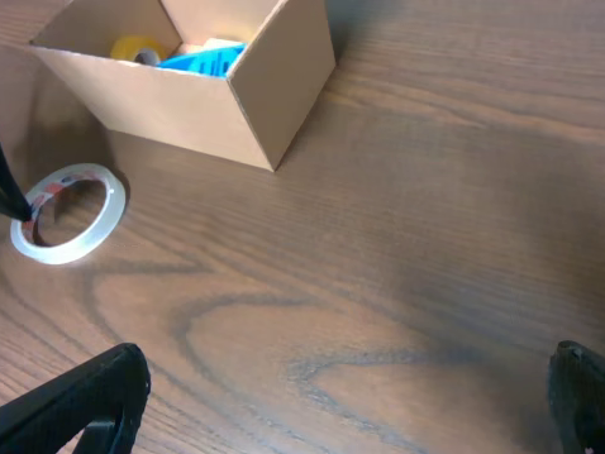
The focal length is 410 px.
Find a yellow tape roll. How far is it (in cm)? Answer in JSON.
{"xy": [136, 48], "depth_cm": 38.1}
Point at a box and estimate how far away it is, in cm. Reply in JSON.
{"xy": [230, 118], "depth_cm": 29.3}
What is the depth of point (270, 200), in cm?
32.8
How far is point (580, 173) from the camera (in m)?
0.297
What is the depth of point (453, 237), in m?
0.288
